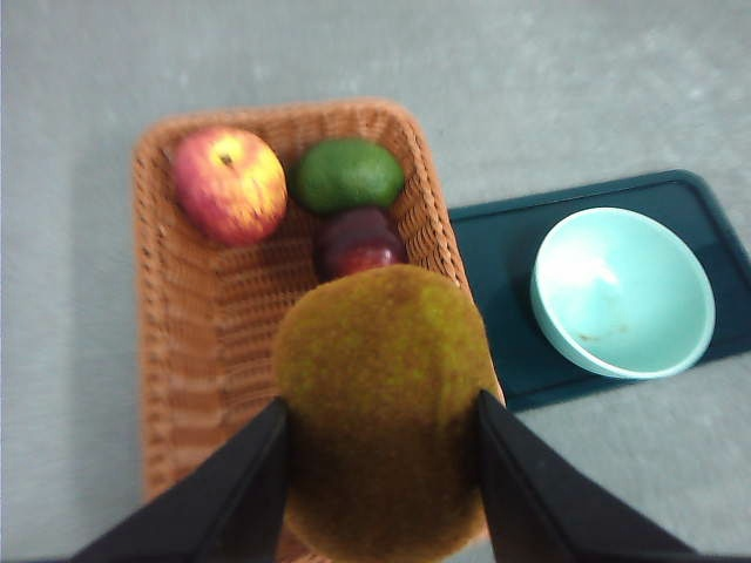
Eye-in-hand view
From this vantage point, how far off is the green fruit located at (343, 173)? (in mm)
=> 364mm.
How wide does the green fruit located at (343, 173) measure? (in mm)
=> 51mm.
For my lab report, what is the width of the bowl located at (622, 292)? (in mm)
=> 123mm.
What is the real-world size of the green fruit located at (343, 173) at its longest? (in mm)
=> 74mm.
